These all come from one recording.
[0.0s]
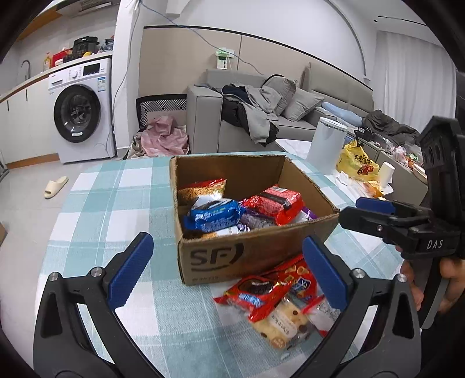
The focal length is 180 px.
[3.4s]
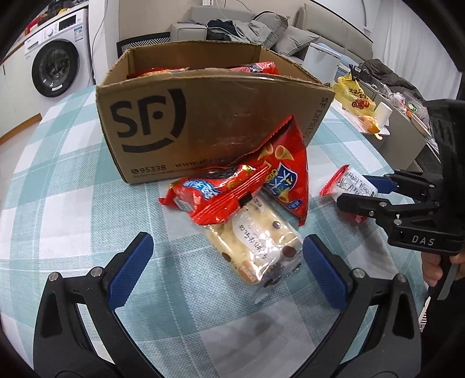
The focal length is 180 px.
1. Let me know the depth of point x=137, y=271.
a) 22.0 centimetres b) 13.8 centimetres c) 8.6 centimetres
c
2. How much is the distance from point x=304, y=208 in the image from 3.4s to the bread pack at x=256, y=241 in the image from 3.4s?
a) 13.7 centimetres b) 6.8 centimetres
b
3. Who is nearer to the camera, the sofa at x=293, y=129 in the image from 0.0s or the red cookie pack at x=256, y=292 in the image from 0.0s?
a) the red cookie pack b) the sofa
a
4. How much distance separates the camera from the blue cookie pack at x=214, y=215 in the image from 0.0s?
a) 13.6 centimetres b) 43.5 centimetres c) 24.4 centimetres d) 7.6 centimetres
c
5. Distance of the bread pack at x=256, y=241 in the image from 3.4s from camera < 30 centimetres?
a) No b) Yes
b
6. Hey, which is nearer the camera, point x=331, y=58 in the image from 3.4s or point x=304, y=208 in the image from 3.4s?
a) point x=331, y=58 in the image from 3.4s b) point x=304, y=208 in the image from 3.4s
b
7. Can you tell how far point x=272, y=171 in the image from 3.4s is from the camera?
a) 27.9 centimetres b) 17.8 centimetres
b
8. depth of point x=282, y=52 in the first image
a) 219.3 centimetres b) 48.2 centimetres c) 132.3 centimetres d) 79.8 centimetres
a
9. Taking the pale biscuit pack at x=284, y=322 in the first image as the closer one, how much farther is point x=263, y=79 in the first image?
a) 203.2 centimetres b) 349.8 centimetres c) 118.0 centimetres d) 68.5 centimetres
a
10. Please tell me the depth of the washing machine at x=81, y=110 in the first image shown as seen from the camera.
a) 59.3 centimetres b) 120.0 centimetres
b
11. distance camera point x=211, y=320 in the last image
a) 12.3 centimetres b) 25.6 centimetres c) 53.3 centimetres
a
